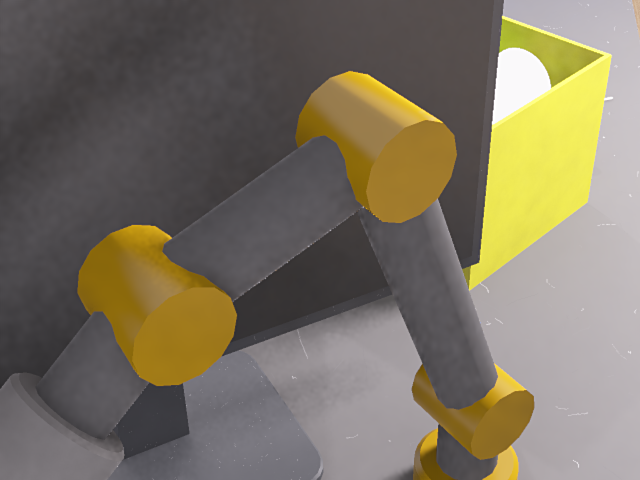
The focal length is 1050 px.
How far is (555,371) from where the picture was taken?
90.0 cm

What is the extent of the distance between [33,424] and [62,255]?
0.624 ft

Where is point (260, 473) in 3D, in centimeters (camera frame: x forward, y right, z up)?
(80.3, -4.5, -17.8)

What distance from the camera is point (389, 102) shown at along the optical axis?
0.536 m

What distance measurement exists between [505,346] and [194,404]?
277mm

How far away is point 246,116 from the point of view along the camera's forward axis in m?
0.686

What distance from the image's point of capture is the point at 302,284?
0.793 metres

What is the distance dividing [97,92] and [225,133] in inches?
3.72

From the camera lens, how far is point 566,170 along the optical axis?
1.031 meters

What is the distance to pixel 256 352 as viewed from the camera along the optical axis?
92.5 cm

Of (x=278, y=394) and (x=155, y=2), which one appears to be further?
(x=278, y=394)

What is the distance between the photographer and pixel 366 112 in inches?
20.93

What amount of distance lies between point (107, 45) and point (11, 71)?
5.7 cm

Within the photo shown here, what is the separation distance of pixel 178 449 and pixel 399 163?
1.279 feet

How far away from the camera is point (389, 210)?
1.770 feet

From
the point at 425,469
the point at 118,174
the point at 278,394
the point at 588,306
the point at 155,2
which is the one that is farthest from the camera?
the point at 588,306

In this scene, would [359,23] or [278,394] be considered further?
[278,394]

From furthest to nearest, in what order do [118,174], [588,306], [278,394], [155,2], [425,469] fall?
[588,306] → [278,394] → [425,469] → [118,174] → [155,2]

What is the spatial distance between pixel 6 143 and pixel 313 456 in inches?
13.76

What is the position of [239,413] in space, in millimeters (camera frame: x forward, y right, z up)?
(853, -65, -141)

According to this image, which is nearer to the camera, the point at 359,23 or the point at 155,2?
the point at 155,2

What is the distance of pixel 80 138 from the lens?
636mm

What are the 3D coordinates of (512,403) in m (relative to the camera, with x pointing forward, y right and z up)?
(0.713, 0.130, -0.111)
